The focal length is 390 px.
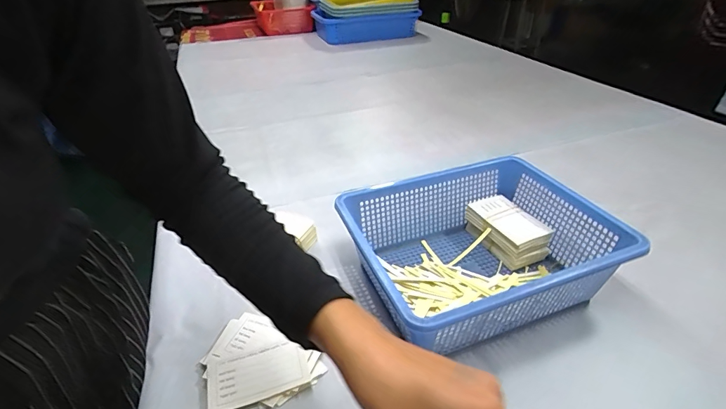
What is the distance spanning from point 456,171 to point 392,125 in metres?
0.43

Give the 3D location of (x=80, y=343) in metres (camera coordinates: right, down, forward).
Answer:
(-0.244, 0.119, 0.339)

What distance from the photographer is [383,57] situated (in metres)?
1.53

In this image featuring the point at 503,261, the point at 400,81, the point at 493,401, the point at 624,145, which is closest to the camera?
the point at 493,401

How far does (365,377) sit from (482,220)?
384mm

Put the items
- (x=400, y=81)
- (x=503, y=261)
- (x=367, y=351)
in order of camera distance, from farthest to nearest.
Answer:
(x=400, y=81)
(x=503, y=261)
(x=367, y=351)

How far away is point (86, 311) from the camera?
346 mm

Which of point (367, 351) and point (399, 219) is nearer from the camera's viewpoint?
point (367, 351)

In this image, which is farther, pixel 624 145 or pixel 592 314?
pixel 624 145

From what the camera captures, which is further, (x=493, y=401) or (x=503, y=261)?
(x=503, y=261)

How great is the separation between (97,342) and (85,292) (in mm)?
48

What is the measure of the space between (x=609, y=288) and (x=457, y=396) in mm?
391

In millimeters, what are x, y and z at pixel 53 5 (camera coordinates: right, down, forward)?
(-139, -89, 177)

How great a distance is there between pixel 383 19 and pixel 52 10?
5.691 ft

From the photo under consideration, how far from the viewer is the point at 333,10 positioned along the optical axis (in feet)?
5.92

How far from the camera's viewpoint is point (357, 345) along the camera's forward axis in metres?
0.24

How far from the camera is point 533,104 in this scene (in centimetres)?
123.6

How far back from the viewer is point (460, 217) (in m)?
0.61

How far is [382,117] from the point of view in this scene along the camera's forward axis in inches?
39.66

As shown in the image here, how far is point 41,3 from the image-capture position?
17.2 centimetres

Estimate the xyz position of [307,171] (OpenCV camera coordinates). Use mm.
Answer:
(-113, -66, 795)

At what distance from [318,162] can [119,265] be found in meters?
0.46

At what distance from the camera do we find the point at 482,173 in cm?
58.4
